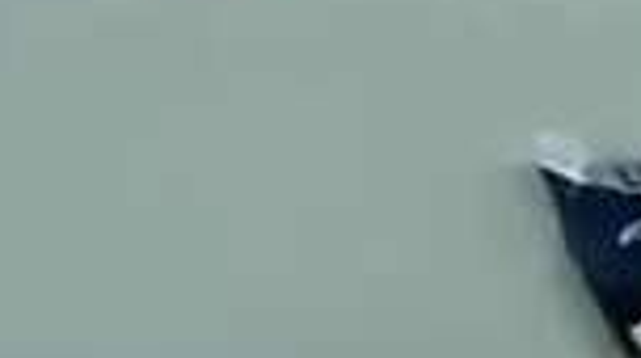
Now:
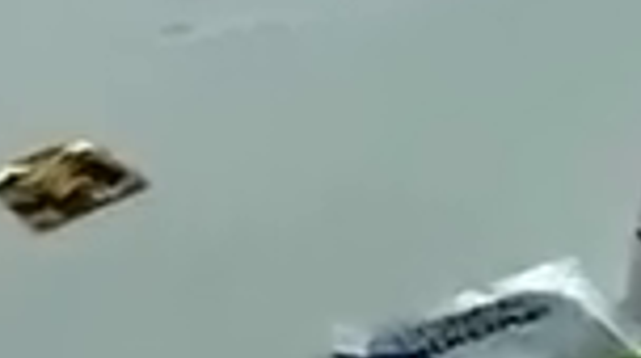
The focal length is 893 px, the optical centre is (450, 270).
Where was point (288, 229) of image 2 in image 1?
[509, 6]
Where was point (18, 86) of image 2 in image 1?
out of view
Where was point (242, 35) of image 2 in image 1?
out of view
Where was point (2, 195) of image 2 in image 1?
out of view
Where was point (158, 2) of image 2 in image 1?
out of view
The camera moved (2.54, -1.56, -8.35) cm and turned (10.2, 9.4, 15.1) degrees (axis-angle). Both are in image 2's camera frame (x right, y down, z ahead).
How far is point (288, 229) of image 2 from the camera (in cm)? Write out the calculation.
Match in image 1: (509, 6)
Lens distortion: too large to triangulate
Depth by eye ≈ 39.6 cm
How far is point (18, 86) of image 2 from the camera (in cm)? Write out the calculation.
Match in image 1: out of view, so can't triangulate
Depth by eye ≈ 50.3 cm
